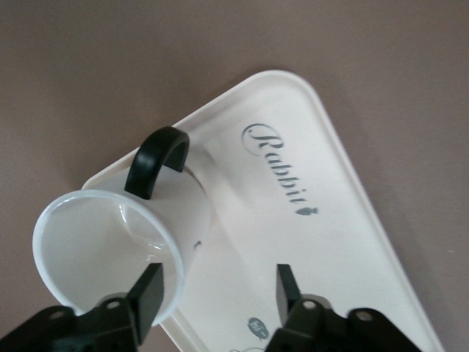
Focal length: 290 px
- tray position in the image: <322, 219>
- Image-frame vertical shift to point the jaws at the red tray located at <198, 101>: Not in this picture
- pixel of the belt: Belt not found
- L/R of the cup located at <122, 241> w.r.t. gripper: left
